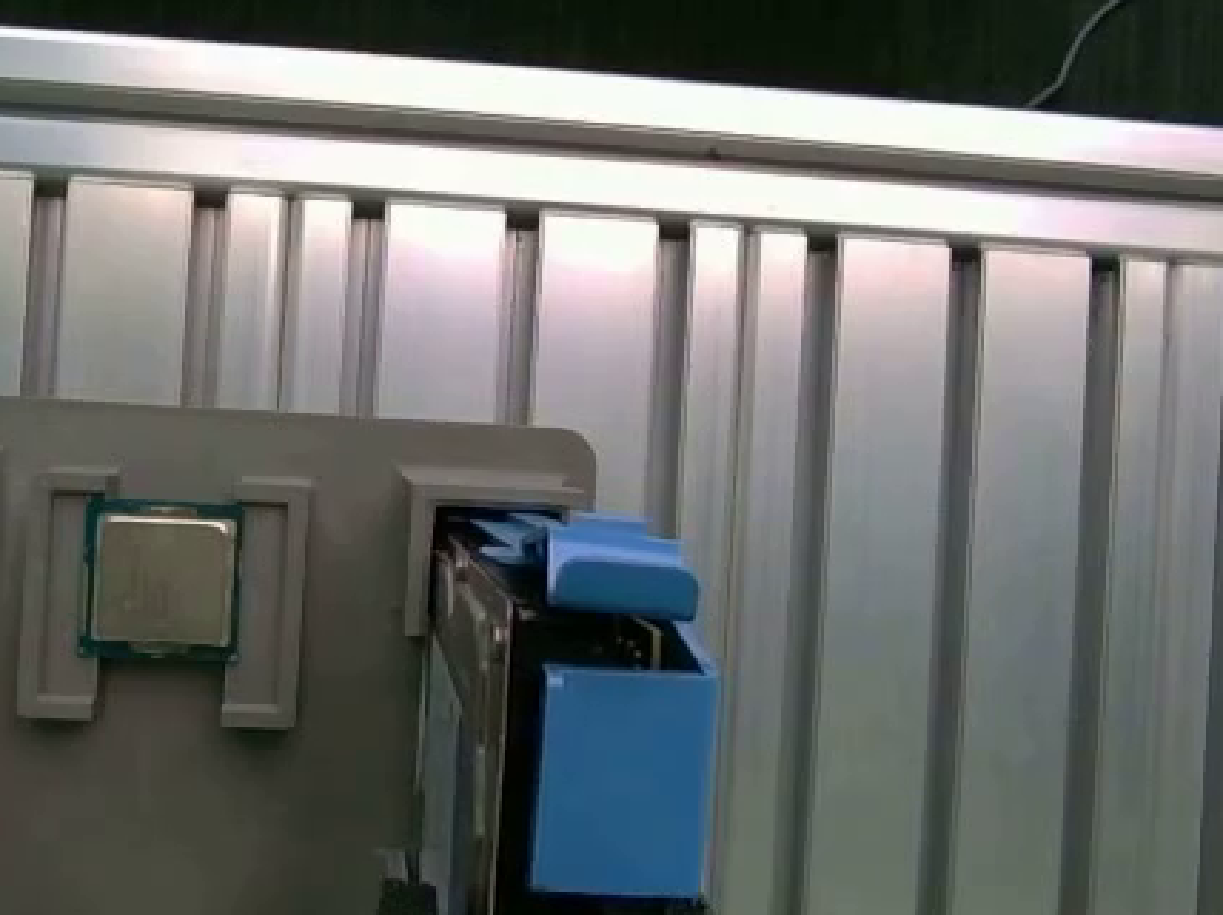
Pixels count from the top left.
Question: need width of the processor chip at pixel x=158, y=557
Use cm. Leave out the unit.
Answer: 3.4

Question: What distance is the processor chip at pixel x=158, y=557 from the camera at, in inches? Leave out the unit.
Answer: 10.2

